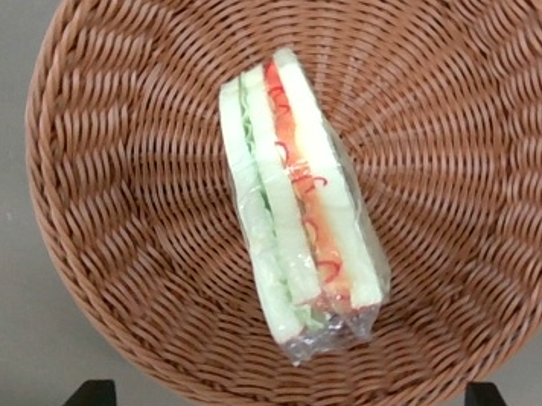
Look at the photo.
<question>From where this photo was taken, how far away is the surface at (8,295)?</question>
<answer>39 centimeters.</answer>
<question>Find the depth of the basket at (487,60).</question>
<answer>32 centimeters.</answer>
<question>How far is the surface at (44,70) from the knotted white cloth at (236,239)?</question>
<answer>Not found.</answer>
